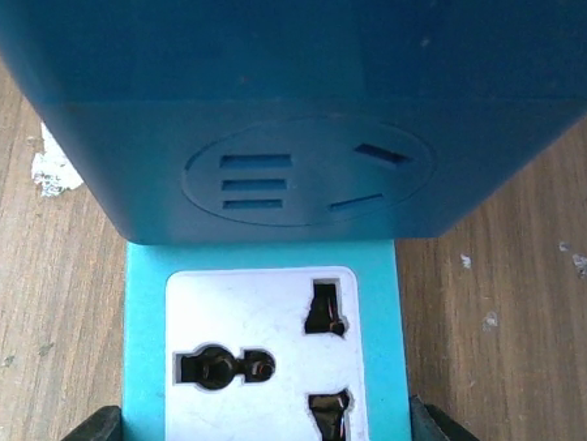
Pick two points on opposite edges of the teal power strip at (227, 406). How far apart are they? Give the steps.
Physical size ≈ 4.8 cm
Endpoints: (123, 406), (408, 406)
Size in the image = 408 − 123 = 285 px
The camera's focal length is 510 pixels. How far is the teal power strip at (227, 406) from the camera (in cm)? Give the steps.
Distance from the camera = focal length × physical size / size in the image = 510 × 4.8 / 285 = 8.6 cm
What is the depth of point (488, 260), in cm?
12.7
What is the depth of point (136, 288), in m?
0.09
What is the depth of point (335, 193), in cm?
7.0
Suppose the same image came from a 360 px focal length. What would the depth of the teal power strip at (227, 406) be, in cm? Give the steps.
Distance from the camera = focal length × physical size / size in the image = 360 × 4.8 / 285 = 6.1 cm
